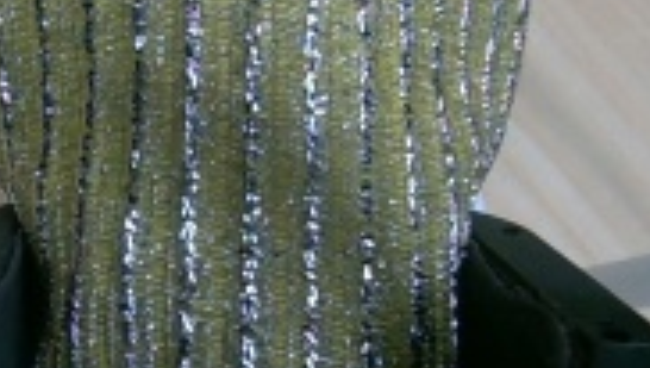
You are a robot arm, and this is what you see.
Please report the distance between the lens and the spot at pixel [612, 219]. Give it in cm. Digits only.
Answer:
22.6
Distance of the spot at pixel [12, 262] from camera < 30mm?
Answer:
no
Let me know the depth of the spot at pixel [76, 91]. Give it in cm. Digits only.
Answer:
7.5
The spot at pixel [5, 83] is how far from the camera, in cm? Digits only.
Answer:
7.7
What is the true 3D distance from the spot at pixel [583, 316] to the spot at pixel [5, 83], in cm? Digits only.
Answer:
6.1
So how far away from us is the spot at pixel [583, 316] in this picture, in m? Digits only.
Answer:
0.077
